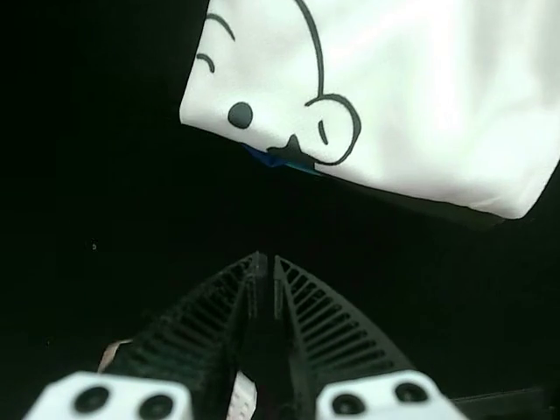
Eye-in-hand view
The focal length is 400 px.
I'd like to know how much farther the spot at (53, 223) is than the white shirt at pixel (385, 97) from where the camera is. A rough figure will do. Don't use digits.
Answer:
Four inches
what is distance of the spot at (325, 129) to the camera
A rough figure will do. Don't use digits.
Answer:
Six inches
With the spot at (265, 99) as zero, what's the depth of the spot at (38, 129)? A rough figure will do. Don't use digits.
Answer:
Three inches
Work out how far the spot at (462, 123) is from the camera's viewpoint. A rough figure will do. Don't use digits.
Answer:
Six inches
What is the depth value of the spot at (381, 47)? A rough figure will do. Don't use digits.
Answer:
Six inches
